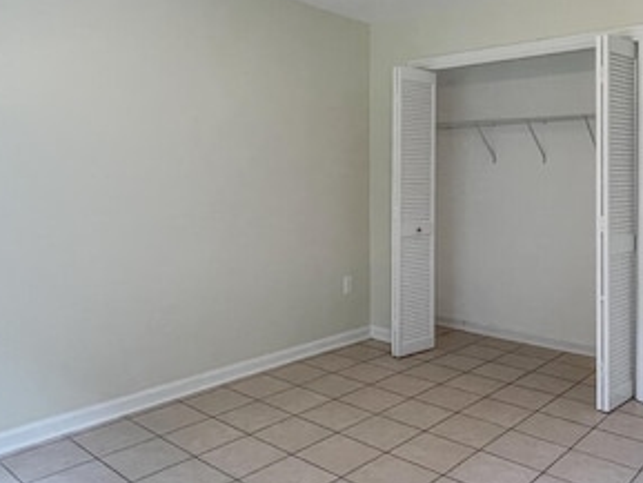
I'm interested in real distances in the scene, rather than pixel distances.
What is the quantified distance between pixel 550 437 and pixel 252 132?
245 cm

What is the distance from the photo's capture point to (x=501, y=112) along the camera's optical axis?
4.60 metres

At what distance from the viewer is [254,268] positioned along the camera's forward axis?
3.95 metres

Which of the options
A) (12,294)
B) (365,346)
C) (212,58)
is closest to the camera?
(12,294)

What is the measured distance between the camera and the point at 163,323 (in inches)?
139

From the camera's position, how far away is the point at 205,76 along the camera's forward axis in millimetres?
3559

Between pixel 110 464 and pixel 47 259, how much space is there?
1.00 meters

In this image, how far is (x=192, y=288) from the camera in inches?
143

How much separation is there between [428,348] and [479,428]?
1394 millimetres

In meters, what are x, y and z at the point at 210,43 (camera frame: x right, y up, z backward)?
(-0.66, 1.21, -3.55)

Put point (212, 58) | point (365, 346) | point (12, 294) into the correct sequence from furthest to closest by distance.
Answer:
point (365, 346) → point (212, 58) → point (12, 294)

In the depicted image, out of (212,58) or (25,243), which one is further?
(212,58)

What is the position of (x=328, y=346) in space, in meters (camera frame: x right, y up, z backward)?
(0.06, -0.74, -4.50)

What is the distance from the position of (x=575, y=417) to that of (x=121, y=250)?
2.59m

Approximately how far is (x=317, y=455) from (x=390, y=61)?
9.54 feet

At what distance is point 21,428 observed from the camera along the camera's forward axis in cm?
304

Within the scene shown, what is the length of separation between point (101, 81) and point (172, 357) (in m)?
1.59

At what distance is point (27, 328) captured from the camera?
3.02 m

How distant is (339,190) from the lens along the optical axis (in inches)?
175

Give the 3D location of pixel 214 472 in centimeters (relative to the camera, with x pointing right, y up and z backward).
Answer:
(-45, -99, -277)

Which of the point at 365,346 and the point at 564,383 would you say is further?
the point at 365,346

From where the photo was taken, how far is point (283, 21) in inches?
155

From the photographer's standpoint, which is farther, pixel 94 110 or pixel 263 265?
pixel 263 265
